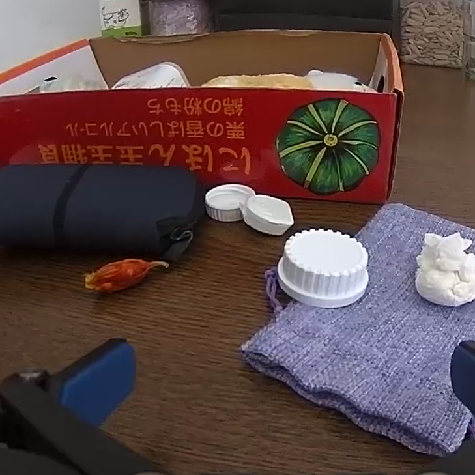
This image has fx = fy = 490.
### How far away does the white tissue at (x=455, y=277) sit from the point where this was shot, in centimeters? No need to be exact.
The white tissue at (x=455, y=277) sits about 21 cm away.

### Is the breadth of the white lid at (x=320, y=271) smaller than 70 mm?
Yes.

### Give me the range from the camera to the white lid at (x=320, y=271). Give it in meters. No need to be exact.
About 0.20 m.

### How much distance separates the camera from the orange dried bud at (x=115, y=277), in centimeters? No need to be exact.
Approximately 22 cm.

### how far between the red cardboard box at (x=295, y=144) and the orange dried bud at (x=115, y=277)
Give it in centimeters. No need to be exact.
Around 13 cm, point to point.

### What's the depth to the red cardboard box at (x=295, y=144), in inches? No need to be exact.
Estimated at 11 in.

